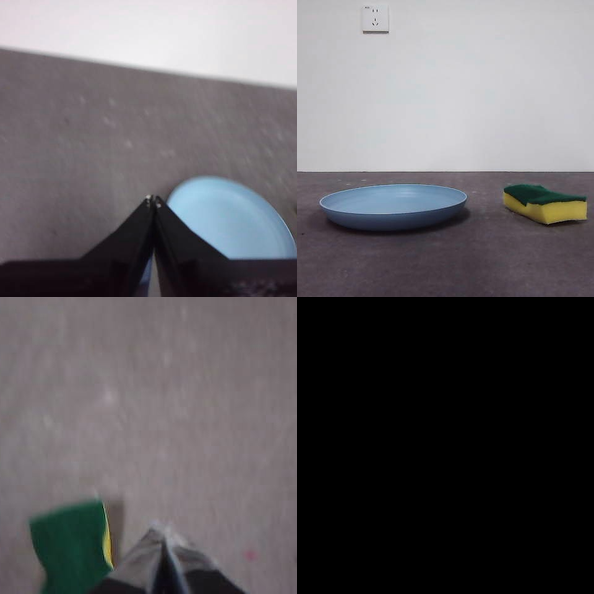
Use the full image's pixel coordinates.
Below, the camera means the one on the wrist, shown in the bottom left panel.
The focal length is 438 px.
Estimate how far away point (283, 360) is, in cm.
49.4
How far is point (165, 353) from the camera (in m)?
0.532
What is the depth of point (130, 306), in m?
0.594
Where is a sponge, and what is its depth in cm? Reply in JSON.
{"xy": [72, 556], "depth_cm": 36.5}
